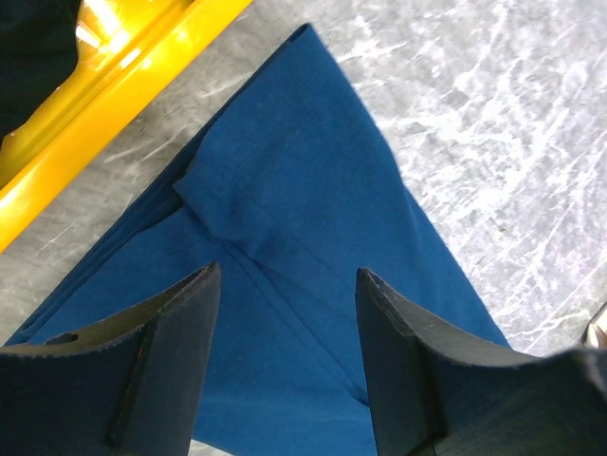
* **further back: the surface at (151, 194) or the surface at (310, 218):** the surface at (310, 218)
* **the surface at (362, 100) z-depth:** 23.0 centimeters
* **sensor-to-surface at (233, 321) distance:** 23.0 centimeters
